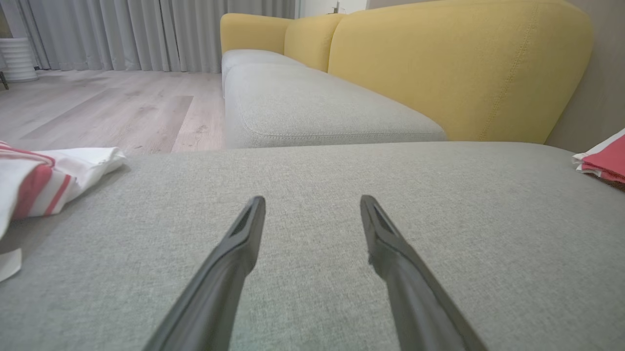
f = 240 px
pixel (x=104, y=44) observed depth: 2.67 m
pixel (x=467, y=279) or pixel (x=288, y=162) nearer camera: Pixel (x=467, y=279)
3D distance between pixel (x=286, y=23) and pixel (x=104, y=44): 2.21 m
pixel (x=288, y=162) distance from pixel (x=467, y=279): 0.20 m
